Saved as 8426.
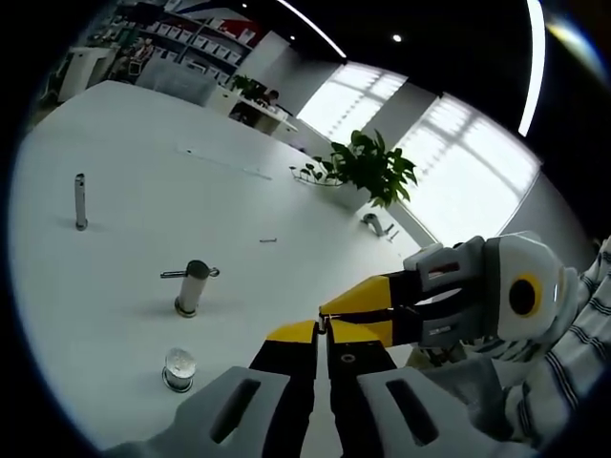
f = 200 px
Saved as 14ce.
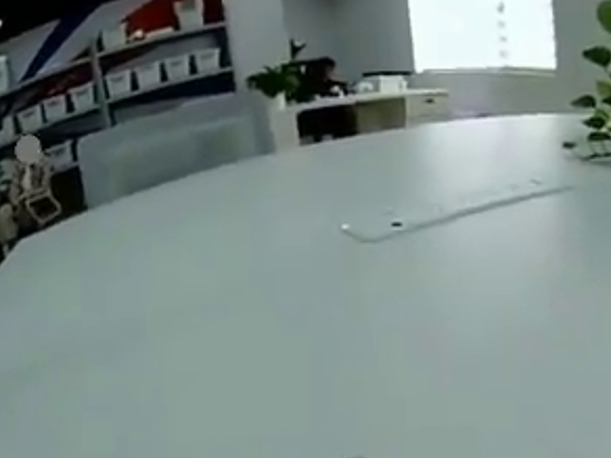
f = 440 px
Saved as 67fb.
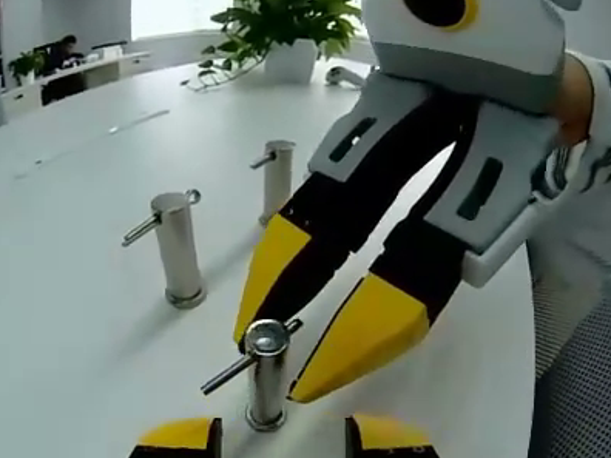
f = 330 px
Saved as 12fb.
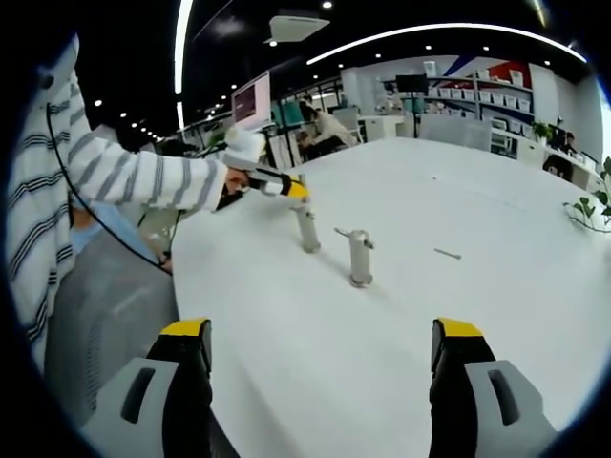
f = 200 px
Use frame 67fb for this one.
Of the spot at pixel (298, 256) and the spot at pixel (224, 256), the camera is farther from the spot at pixel (224, 256).
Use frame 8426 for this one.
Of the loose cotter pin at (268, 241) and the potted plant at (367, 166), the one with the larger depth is the potted plant.
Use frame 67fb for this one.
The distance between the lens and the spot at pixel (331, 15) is 71.2 cm.
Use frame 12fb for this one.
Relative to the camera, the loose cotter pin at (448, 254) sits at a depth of 22.7 cm.
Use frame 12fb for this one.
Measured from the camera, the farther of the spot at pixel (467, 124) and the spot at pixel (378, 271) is the spot at pixel (467, 124).
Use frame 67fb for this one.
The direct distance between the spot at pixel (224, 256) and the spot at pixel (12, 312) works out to 16.0 cm.
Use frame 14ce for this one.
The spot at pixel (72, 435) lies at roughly 20.4 cm from the camera.
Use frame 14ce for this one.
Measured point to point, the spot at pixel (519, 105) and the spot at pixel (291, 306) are 322.8 cm apart.
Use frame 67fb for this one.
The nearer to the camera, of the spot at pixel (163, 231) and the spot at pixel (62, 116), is the spot at pixel (163, 231).
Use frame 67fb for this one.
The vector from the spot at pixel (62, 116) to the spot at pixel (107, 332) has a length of 69.8 cm.
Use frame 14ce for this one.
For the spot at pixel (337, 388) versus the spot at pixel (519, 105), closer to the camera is the spot at pixel (337, 388).
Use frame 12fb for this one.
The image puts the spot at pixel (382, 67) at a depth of 388.9 cm.
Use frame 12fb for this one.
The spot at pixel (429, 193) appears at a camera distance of 37.8 cm.
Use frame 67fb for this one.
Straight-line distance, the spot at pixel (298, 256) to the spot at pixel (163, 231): 7.8 cm.
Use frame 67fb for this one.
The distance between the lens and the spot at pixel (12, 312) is 14.8 cm.
